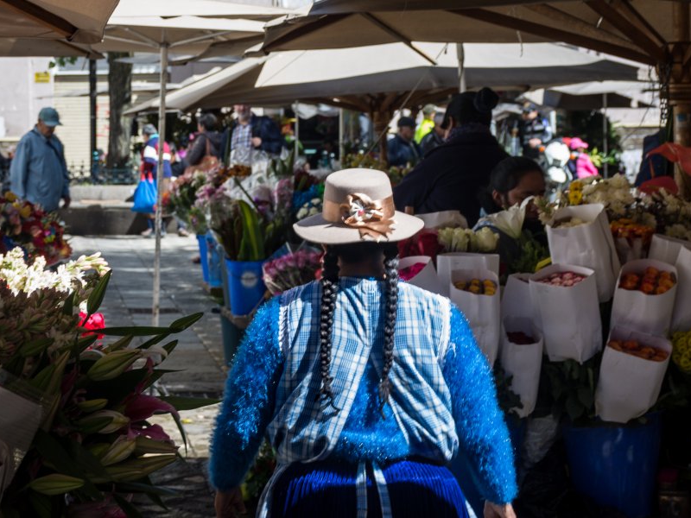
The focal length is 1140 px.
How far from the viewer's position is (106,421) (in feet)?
8.52

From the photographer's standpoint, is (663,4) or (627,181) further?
(663,4)

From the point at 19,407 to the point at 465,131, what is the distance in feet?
15.4

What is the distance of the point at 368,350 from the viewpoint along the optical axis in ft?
9.70

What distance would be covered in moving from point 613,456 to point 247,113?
924 cm

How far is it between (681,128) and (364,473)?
4.67 meters

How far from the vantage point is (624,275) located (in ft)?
15.8

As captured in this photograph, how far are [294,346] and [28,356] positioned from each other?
704 millimetres

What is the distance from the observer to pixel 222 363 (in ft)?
28.2

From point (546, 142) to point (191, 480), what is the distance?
11.7 metres

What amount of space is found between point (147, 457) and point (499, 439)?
940 mm

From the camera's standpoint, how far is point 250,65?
1012 cm

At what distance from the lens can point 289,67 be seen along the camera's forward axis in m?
9.99

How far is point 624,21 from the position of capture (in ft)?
20.9

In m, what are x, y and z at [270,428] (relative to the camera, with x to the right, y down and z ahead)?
(-0.20, 0.44, 2.99)

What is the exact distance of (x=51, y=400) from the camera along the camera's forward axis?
2.45 m

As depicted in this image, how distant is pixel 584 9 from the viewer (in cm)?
752

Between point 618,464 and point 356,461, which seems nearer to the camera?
point 356,461

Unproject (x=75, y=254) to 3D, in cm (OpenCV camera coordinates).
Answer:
(-361, -6, 1529)

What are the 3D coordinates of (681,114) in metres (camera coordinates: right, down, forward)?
(2.01, -0.87, 6.85)

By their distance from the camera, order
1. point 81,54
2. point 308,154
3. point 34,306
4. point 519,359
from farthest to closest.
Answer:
1. point 308,154
2. point 81,54
3. point 519,359
4. point 34,306

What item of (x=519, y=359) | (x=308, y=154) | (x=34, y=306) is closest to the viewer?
(x=34, y=306)

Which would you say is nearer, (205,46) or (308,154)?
(205,46)
